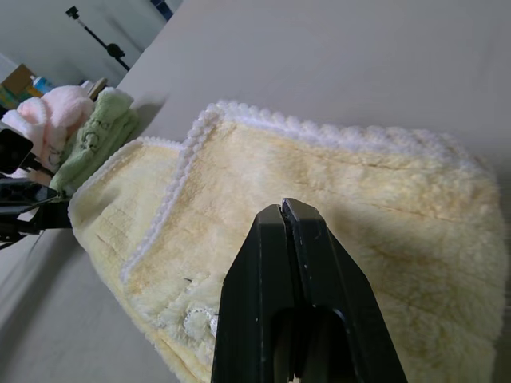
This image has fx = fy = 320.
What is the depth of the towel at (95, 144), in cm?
38.2
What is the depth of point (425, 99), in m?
0.14
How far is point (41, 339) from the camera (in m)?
0.25
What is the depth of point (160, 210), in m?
0.16
